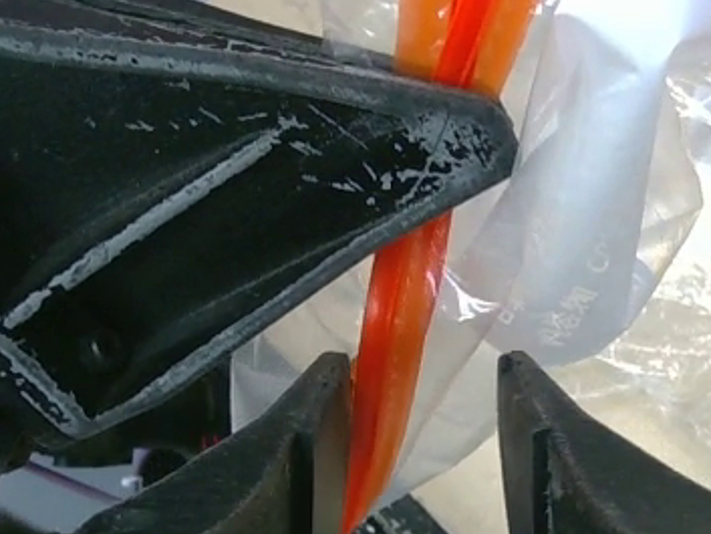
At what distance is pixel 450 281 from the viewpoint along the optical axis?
0.133 meters

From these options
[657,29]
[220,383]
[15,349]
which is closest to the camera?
[657,29]

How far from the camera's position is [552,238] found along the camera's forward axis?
0.392ft

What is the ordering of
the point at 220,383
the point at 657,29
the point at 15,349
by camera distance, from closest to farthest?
the point at 657,29 < the point at 15,349 < the point at 220,383

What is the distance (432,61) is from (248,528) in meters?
0.077

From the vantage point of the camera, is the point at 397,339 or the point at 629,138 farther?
the point at 397,339

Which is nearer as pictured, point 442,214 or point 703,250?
point 442,214

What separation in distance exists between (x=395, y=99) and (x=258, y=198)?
2.6 cm

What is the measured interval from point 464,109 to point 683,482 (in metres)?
0.062

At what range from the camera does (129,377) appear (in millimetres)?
129

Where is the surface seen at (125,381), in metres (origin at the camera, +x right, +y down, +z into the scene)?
(-0.036, 0.018, 0.128)

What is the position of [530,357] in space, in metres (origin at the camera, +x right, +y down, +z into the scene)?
(0.029, 0.015, 0.130)

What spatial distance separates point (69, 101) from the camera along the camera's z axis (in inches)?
4.44

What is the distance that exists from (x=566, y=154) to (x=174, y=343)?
6.8 cm

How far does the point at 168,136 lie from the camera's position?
0.116m

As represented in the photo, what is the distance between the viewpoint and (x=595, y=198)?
113mm

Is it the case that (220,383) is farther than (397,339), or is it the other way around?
(220,383)

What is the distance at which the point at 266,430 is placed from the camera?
10.3 cm

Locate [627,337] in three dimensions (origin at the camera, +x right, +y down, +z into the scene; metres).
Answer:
(0.147, 0.038, 0.416)

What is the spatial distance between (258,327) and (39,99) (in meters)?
0.045

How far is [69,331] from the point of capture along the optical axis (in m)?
0.125

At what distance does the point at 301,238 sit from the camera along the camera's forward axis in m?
0.125

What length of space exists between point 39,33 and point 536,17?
0.066 metres
